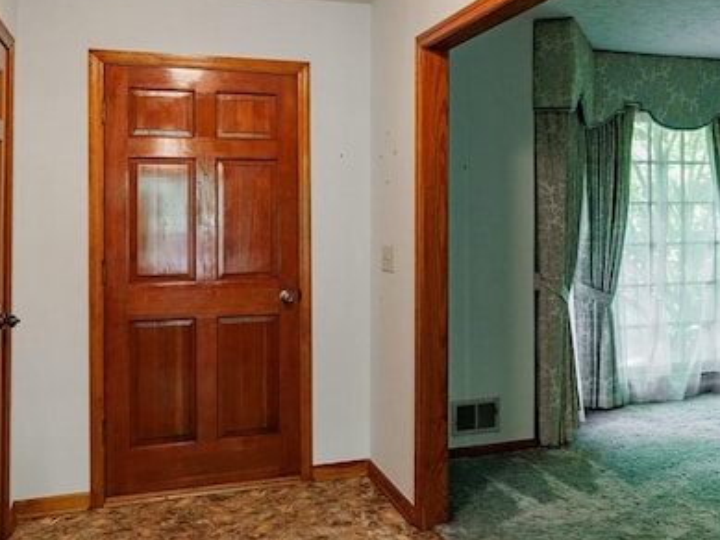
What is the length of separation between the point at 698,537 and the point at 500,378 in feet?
4.62

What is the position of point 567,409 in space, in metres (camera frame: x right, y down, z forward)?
(1.23, 0.83, 4.38)

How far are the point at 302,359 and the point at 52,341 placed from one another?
3.86 feet

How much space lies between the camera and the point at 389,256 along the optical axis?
11.8ft

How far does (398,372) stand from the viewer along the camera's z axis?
11.5ft

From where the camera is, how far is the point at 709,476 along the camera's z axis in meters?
3.79

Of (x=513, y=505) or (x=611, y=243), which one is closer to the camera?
(x=513, y=505)

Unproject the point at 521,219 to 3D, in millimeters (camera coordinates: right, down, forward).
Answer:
(959, -303, 4322)

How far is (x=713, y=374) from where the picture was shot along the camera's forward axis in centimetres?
544

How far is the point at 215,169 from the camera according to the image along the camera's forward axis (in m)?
3.67

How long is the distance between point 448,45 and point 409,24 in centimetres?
33

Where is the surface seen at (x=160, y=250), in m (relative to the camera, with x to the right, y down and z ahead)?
(-0.97, -0.10, 3.64)

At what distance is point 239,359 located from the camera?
12.4 feet

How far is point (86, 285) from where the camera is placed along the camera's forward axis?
3534mm

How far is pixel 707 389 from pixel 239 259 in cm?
374

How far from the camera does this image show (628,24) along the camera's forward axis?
167 inches

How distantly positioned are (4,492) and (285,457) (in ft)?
4.20

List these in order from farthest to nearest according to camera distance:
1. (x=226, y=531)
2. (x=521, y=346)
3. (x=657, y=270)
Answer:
(x=657, y=270)
(x=521, y=346)
(x=226, y=531)

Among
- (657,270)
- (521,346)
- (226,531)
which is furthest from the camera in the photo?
(657,270)

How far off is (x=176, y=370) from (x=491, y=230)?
1.89 m

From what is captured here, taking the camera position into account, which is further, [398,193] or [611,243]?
[611,243]

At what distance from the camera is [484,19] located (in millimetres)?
2641
